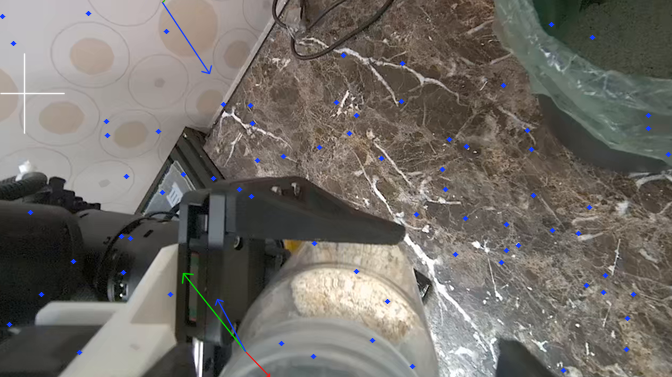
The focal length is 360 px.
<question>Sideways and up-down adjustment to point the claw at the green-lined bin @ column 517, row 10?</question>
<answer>right 9.2cm; up 6.9cm</answer>
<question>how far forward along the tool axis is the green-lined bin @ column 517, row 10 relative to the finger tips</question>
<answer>approximately 14.7cm</answer>
